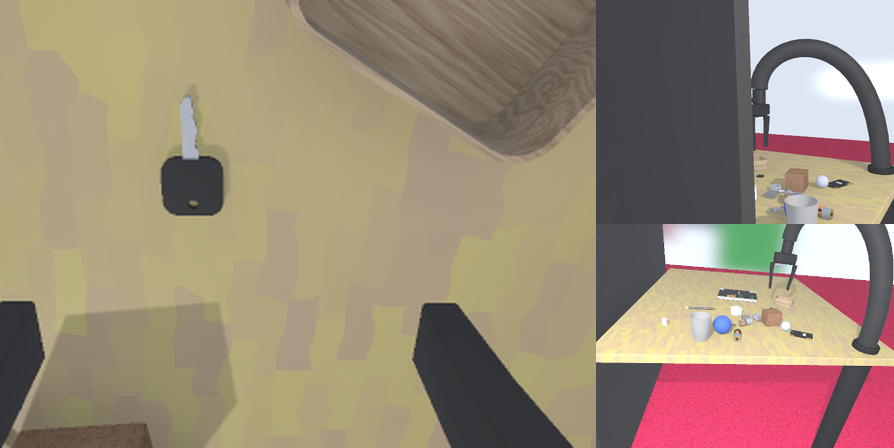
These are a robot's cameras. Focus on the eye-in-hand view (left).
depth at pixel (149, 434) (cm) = 26.8
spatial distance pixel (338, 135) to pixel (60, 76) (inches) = 4.1
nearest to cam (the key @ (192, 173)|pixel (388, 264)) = key @ (192, 173)
